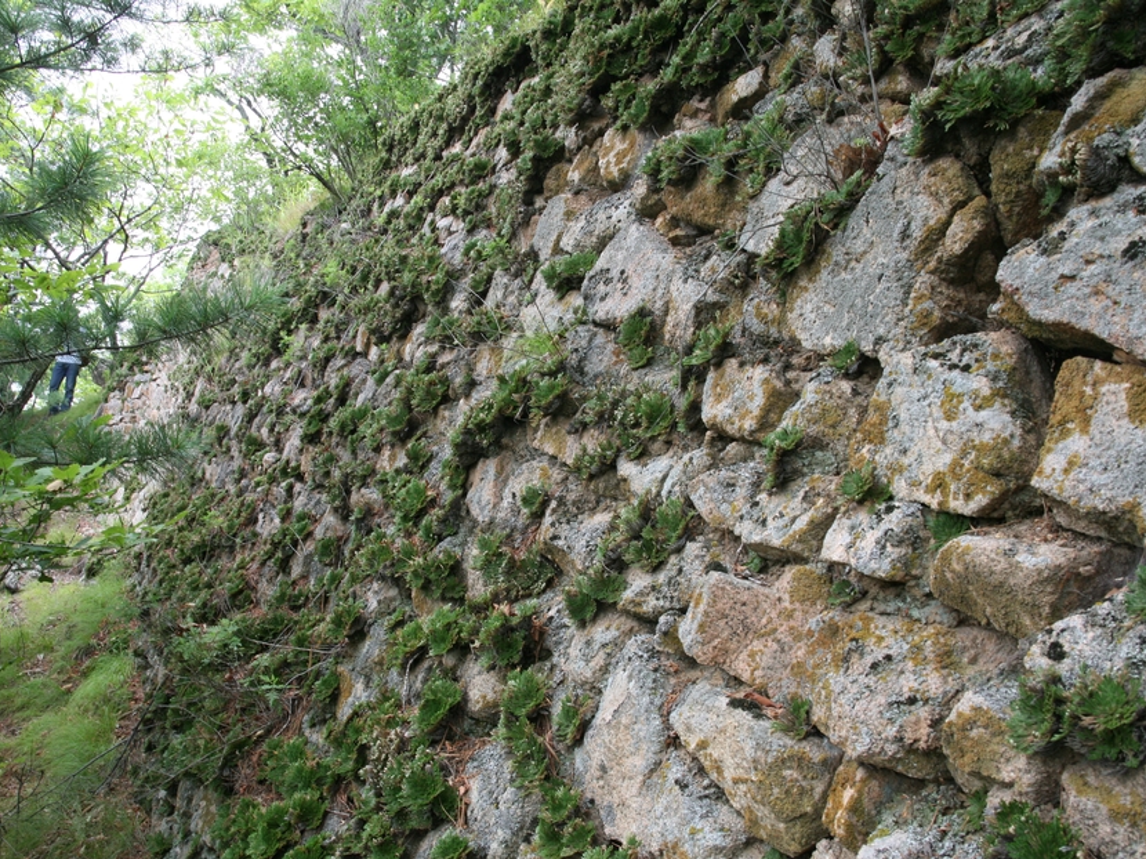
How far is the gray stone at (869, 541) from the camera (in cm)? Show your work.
Endpoints: (823, 541), (931, 541)
Actual span ≈ 30.5 cm
Span in the image = 931 − 823 = 108 px
Focal length ≈ 730 px
Depth = focal length × actual span / span in the image = 730 × 30.5 / 108 = 206.2 cm
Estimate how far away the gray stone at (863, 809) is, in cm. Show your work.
Endpoints: (850, 850), (920, 781)
Actual span ≈ 25.1 cm
Span in the image = √((920 − 850)² + (850 − 781)²) = 98 px
Depth = focal length × actual span / span in the image = 730 × 25.1 / 98 = 187.0 cm
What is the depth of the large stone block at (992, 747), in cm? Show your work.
Endpoints: (944, 754), (1068, 755)
Actual span ≈ 28.2 cm
Span in the image = √((1068 − 944)² + (755 − 754)²) = 124 px
Depth = focal length × actual span / span in the image = 730 × 28.2 / 124 = 166.0 cm
